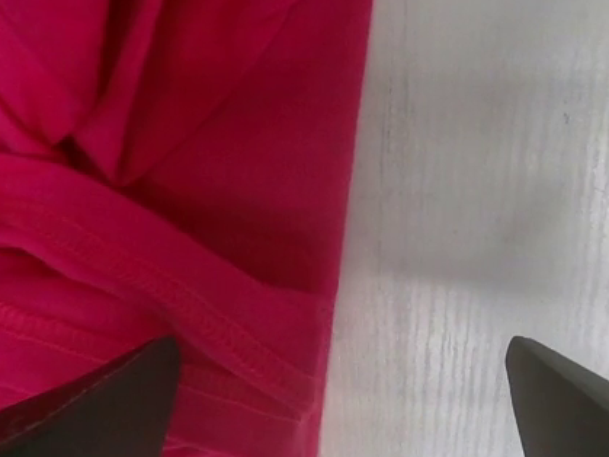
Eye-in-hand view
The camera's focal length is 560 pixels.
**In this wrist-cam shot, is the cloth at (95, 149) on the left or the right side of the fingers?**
left

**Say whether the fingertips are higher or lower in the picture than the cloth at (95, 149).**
lower

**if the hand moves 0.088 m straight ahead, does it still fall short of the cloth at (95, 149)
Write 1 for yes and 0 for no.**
0

